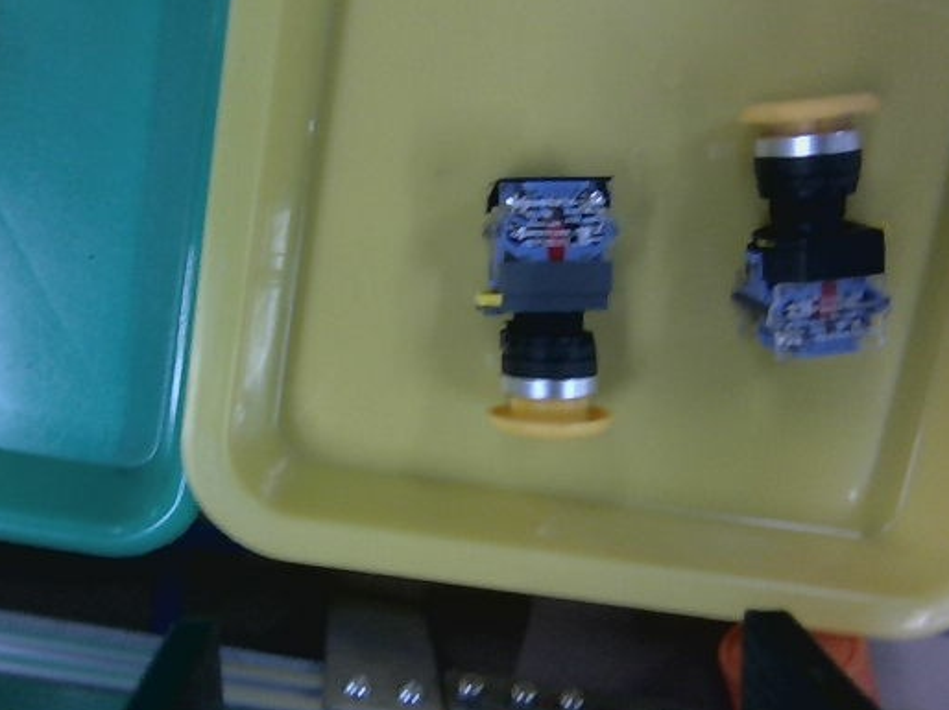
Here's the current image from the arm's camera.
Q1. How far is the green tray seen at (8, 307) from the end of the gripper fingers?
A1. 190 mm

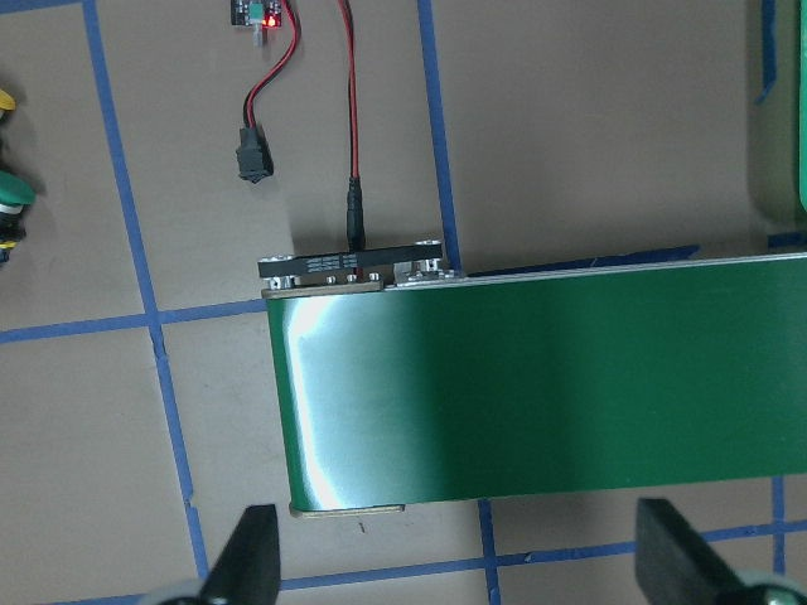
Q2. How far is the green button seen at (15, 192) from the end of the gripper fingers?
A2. 413 mm

